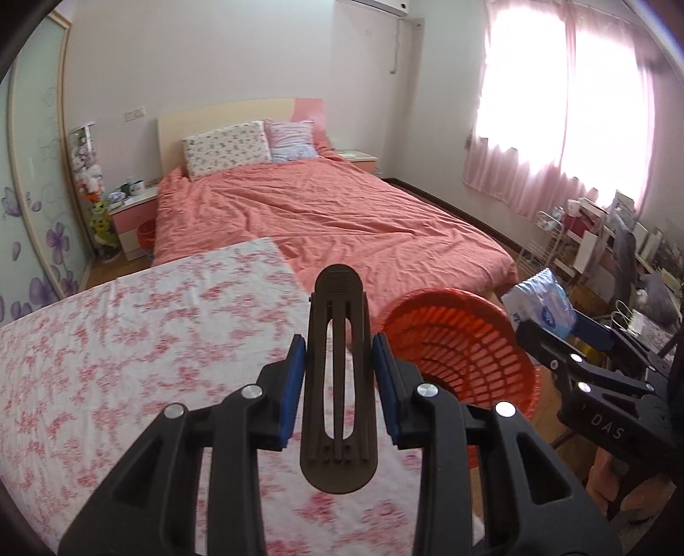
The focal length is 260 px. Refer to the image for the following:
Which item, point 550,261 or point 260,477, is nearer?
point 260,477

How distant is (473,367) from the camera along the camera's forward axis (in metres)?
0.451

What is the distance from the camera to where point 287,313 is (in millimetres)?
354

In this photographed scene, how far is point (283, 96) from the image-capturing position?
189.9cm

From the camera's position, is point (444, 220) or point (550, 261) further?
point (550, 261)

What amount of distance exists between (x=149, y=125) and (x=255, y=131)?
36.09 inches

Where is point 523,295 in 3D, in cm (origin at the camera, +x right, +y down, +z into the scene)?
(11.2, 1.0, 13.3)

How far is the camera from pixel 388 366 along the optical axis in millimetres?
93

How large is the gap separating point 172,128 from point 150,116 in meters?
0.257

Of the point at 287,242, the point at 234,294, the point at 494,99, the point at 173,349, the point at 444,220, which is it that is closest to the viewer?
the point at 173,349

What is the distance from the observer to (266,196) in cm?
135.2

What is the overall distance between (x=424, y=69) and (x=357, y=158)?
1.454 metres

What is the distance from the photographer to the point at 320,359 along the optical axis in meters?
0.111

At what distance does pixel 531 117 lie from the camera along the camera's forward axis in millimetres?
1470

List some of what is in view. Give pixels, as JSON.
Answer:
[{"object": "red mesh basket", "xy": [462, 342]}]

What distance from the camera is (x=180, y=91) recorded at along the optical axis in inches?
54.56

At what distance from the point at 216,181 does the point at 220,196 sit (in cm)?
27.5

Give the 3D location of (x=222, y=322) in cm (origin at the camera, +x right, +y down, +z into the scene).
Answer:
(-16.0, 5.8, 33.0)
